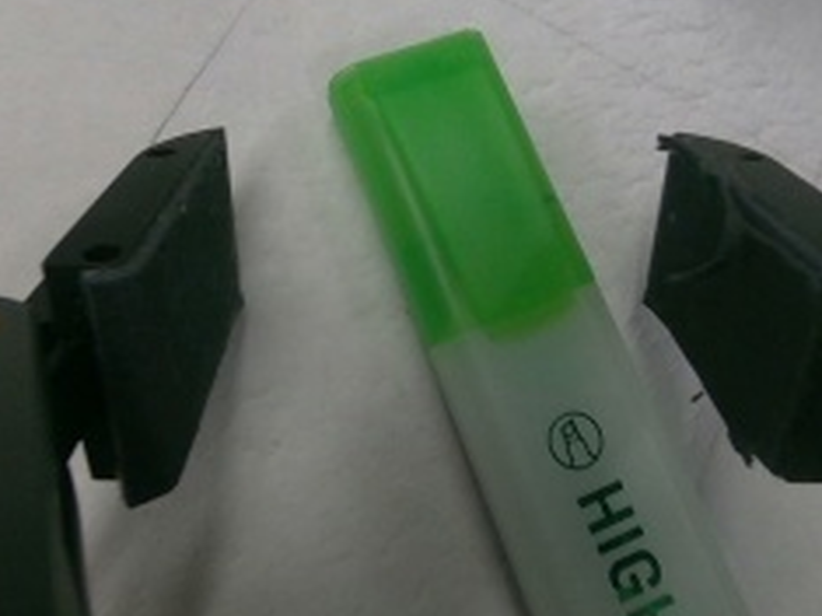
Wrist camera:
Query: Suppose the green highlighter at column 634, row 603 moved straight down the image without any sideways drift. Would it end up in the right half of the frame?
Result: yes
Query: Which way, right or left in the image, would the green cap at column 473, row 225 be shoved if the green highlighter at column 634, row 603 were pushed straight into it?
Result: left
